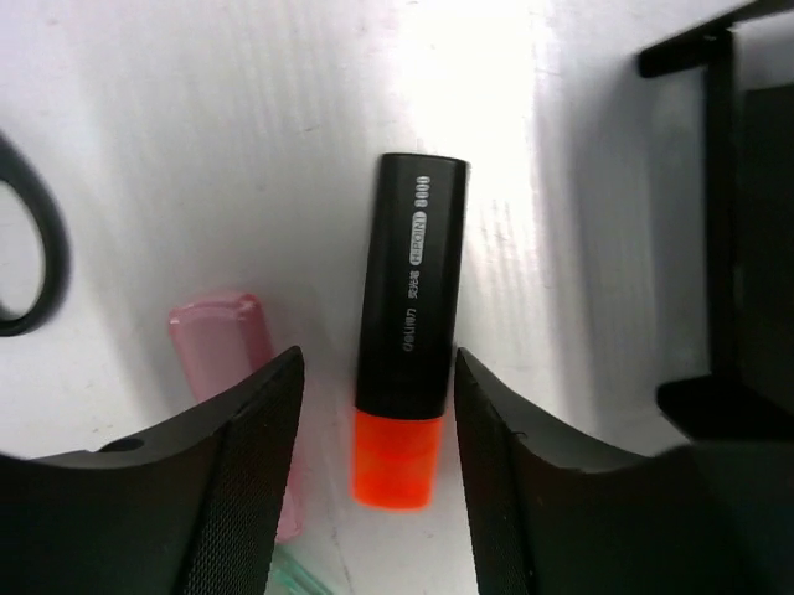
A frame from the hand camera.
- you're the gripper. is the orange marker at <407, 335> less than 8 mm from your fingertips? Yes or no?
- no
